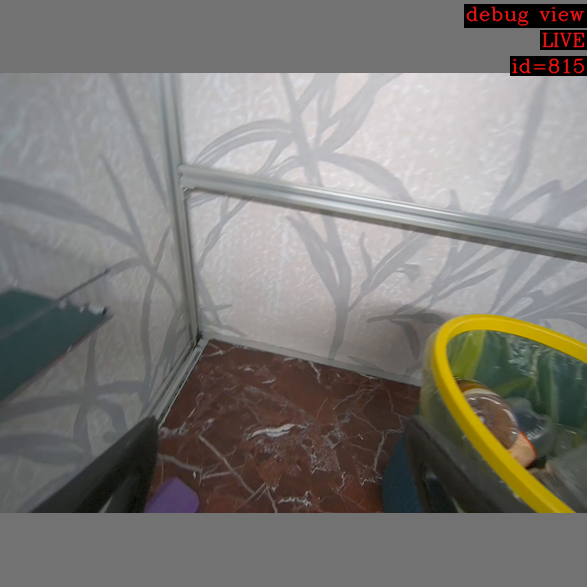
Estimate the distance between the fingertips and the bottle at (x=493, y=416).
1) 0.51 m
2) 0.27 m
2
